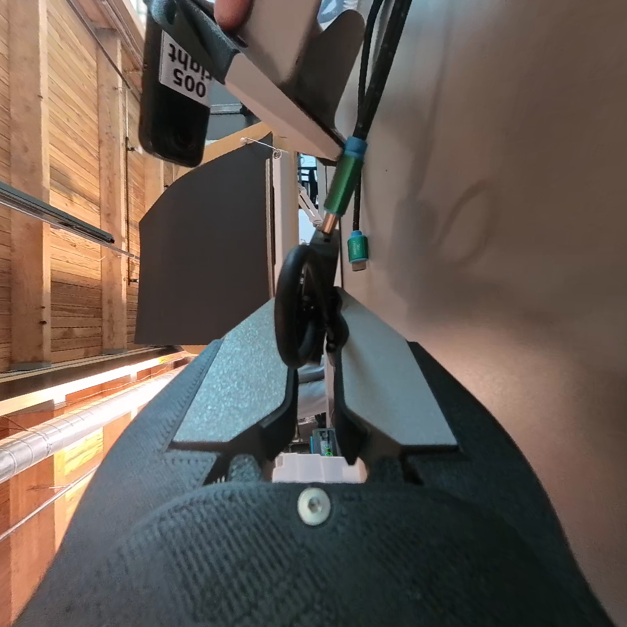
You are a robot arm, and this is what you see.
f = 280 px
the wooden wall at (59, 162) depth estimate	3.25 meters
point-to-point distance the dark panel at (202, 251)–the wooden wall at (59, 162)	4.25 meters
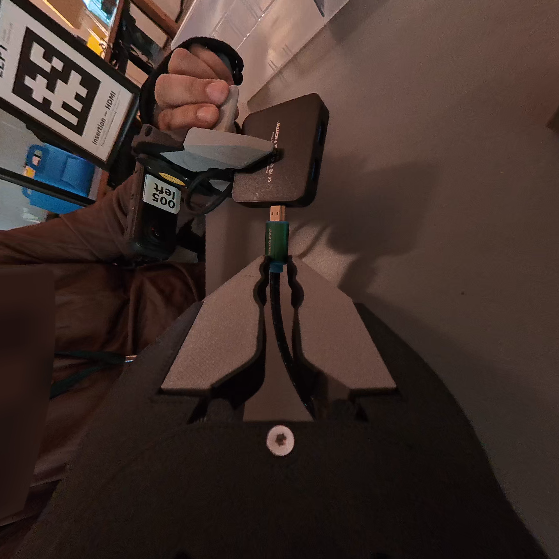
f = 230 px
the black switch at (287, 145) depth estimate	0.14 meters
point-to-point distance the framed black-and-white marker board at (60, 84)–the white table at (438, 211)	0.89 meters
